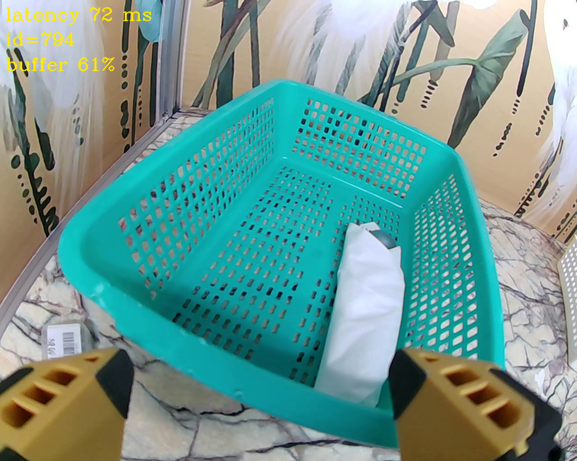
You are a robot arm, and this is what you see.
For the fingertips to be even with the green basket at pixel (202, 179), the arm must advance seventeen centimetres.
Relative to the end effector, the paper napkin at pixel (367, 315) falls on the right.
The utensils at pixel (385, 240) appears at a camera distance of thirty centimetres.
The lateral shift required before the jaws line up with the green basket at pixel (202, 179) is four centimetres to the left.
